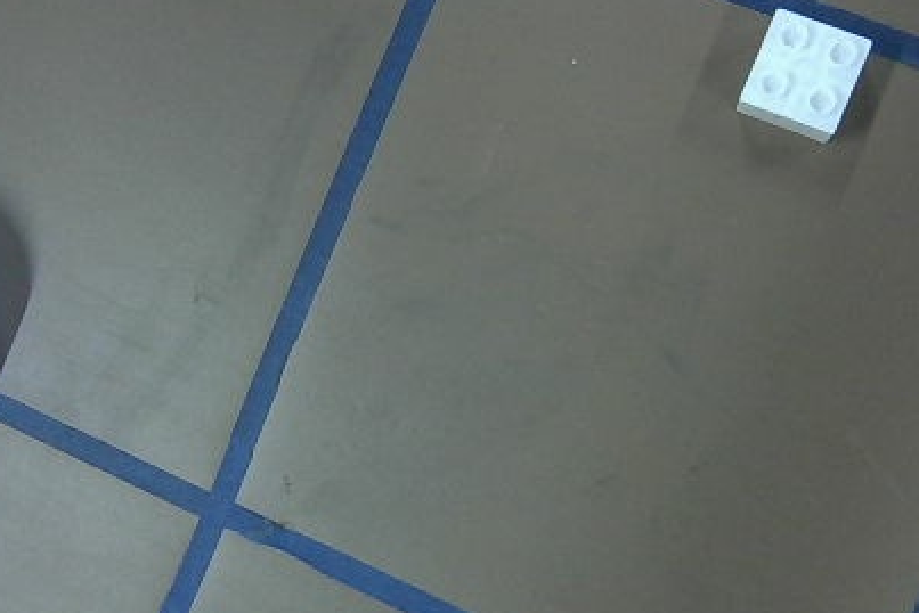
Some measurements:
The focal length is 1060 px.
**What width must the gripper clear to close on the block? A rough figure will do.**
3 cm.

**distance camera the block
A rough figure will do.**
34 cm.

